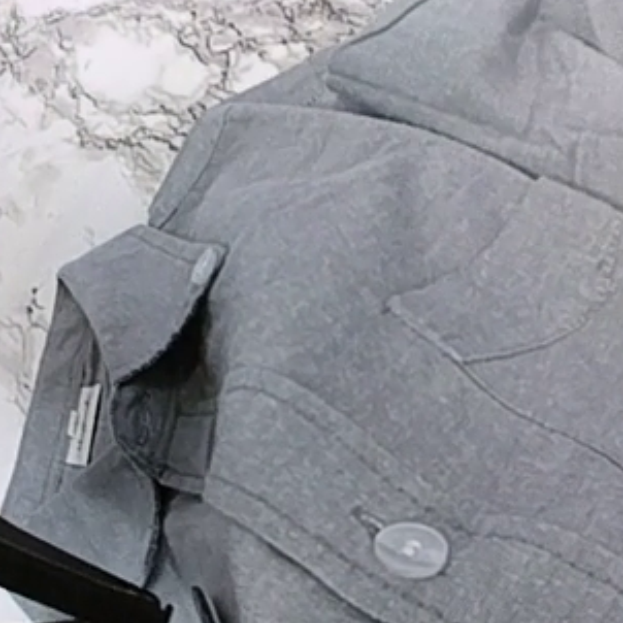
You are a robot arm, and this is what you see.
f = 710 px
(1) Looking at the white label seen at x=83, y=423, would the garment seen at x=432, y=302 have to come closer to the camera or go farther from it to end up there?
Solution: farther
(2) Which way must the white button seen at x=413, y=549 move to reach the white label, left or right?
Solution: left
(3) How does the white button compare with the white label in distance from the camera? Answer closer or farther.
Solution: closer
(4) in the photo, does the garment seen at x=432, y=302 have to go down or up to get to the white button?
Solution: down
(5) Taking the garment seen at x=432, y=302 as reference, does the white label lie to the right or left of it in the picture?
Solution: left
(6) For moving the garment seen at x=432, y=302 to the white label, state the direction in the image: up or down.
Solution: down
